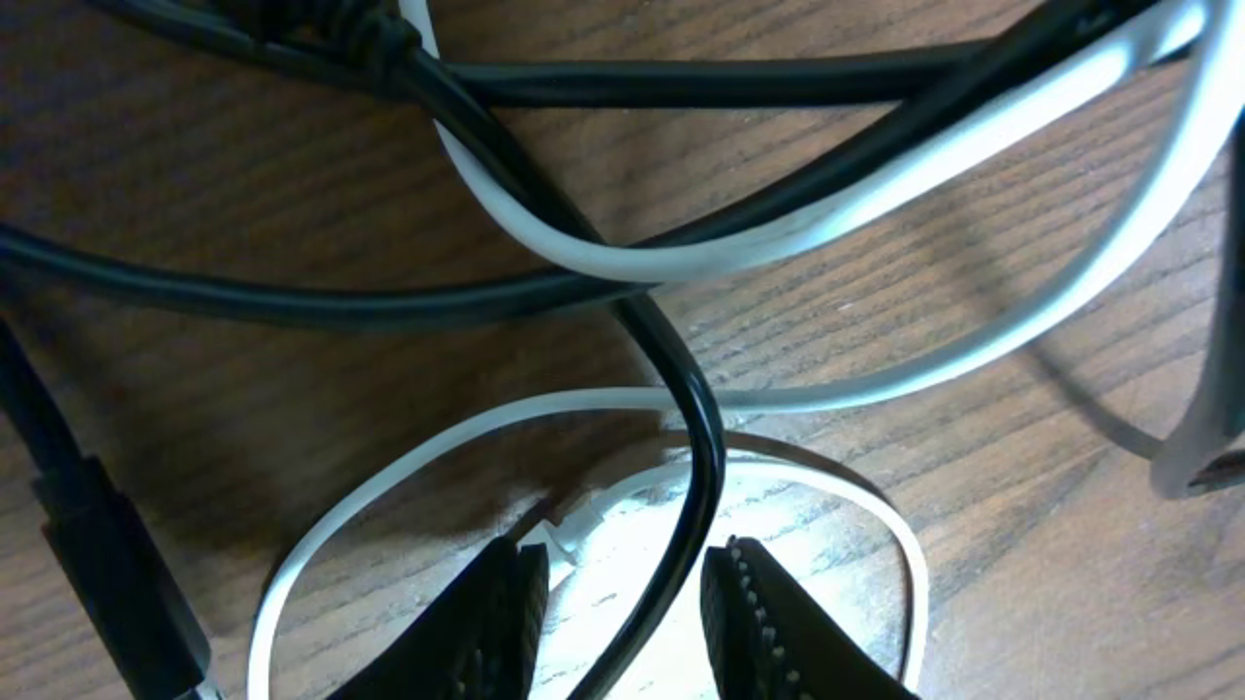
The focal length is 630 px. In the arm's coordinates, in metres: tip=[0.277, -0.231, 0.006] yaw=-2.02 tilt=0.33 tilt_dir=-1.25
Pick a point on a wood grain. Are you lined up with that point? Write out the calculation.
Wood grain: pixel (191, 164)
Where the gripper would land: (601, 525)
Error right in the image: about -0.056 m
Error up in the image: about 0.059 m
Image right, in the arm's axes = (cos(yaw), sin(yaw)) = (cos(-2.02), sin(-2.02)) = (-0.434, -0.901)
Image up, in the arm's axes = (-sin(yaw), cos(yaw)) = (0.901, -0.434)
Move = error right * image right + error up * image up = -0.056 * (-0.434, -0.901) + 0.059 * (0.901, -0.434) = (0.077, 0.025) m
Goal = tip + move = (0.277, -0.231) + (0.077, 0.025) = (0.354, -0.206) m
Length of the move = sqrt(0.077^2 + 0.025^2) = 0.081 m
Lined up (within 0.02 m)? 0.081 >= 0.02, so no
